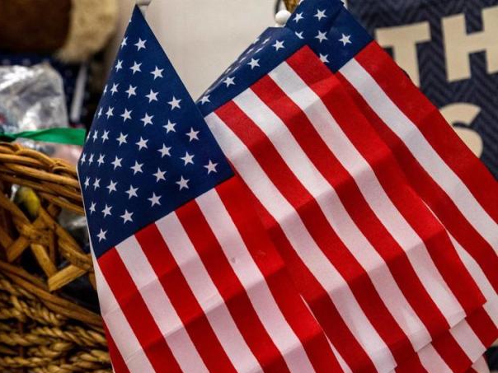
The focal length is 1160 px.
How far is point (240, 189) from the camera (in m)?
1.068
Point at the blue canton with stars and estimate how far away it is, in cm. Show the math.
Location: (144, 143)
Opposite edges: (132, 235), (139, 10)
Apparent span = √((139 - 132)² + (235 - 10)²) = 225 px
Physical span ≈ 21.0 cm
Distance = focal length · physical span / apparent span = 1160 · 21.0 / 225 = 108.3 cm
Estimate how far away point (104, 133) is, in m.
1.097
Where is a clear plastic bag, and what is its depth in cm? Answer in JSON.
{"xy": [5, 99], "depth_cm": 141.1}
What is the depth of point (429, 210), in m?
1.089
